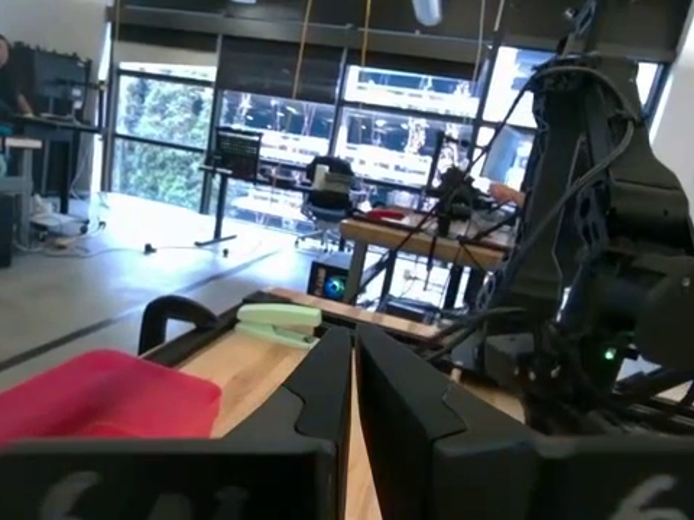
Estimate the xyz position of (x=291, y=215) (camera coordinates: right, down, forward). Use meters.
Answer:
(-0.564, -0.436, 4.622)

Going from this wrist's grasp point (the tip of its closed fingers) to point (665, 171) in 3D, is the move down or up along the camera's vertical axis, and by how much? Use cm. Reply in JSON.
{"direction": "up", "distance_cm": 9.7}

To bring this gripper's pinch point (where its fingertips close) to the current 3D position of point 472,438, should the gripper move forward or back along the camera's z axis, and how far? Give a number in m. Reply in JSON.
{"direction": "back", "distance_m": 0.051}

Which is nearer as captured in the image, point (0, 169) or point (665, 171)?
point (665, 171)

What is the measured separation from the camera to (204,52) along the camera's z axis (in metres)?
4.571

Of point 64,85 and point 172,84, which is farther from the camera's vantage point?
point 172,84

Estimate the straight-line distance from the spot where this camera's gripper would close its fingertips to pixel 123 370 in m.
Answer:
0.337

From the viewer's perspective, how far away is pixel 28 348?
199.2 centimetres

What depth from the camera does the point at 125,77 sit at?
4.753 m

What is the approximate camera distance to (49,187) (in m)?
3.859

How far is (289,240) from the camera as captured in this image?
470.6cm

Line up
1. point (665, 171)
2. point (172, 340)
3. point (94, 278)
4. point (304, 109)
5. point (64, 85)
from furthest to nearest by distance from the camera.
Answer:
point (304, 109) → point (64, 85) → point (94, 278) → point (172, 340) → point (665, 171)

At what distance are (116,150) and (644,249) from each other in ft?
17.684

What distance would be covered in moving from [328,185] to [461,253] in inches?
82.67

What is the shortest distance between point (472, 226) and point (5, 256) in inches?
113.63

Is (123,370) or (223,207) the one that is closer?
(123,370)

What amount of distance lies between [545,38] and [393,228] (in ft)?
10.675

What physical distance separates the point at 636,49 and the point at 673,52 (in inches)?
9.92

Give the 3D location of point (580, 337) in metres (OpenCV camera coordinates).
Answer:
(0.193, 0.065, 0.406)

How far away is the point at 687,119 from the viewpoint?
3.929 metres

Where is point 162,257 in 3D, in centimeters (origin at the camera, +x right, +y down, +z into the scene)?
(-150.7, -1.8, 369.7)

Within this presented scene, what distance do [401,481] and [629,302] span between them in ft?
1.132

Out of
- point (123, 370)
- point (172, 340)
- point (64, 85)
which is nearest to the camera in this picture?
point (123, 370)

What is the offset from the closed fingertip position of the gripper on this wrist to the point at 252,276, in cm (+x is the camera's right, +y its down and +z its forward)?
(-75.9, 11.2, 355.4)

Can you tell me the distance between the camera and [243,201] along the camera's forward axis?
4682mm

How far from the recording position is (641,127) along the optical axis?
18.38 inches

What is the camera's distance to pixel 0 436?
0.976 ft
